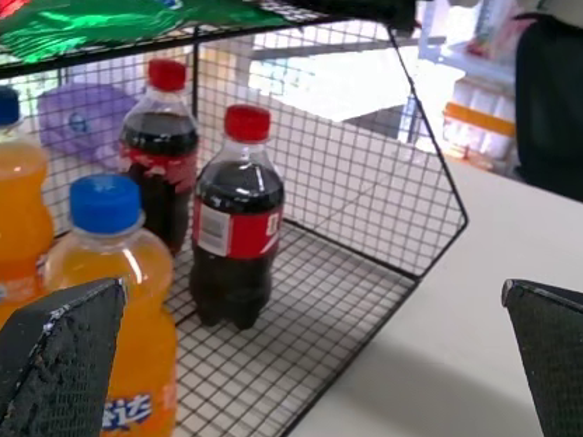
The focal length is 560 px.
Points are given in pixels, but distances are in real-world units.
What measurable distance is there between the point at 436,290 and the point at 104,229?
0.32m

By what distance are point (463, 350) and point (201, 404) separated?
0.19 metres

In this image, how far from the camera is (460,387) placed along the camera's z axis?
364 millimetres

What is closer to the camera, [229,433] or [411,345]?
[229,433]

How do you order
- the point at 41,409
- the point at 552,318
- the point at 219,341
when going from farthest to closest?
the point at 219,341 → the point at 552,318 → the point at 41,409

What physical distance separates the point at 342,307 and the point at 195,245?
0.13 metres

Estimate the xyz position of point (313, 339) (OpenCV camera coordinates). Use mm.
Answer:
(15, 86, 385)

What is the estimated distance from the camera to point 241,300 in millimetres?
365

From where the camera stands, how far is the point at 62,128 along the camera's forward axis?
1.842 ft

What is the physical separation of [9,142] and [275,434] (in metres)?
0.22

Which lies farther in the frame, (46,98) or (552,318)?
(46,98)

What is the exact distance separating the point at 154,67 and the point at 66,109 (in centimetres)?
22.2

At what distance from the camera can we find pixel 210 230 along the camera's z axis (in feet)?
1.12

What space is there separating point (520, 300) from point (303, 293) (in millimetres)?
335

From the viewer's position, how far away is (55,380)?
0.07 metres

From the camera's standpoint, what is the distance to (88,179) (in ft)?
0.72

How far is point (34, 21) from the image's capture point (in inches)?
6.51

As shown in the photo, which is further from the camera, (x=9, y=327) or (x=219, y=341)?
(x=219, y=341)

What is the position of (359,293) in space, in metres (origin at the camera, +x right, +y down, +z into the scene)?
(0.054, 0.060, 0.441)

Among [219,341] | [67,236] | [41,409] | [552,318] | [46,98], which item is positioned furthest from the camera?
[46,98]

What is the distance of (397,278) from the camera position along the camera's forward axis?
466mm

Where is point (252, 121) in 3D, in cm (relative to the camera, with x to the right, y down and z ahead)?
(-2.3, -5.8, 33.2)

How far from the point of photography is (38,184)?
0.31 m
